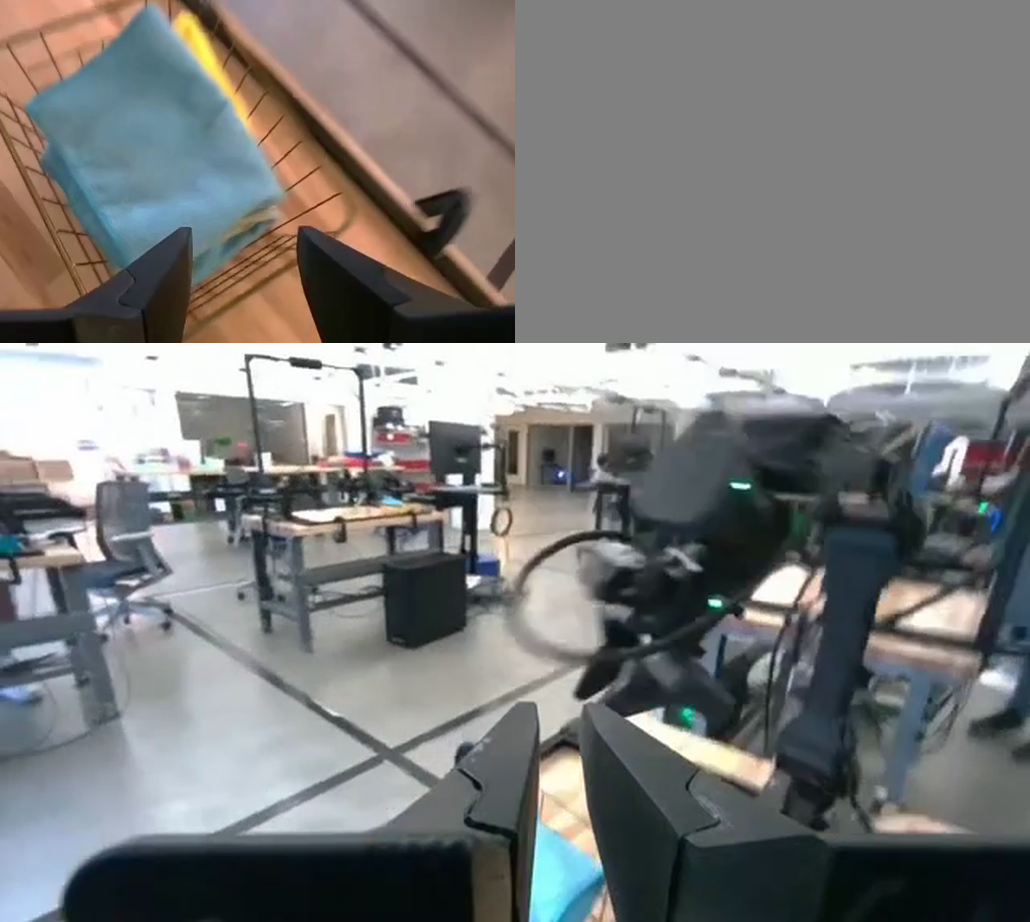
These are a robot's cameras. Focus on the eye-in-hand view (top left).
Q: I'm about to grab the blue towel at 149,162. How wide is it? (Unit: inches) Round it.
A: 6 inches
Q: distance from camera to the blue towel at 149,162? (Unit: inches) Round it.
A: 11 inches
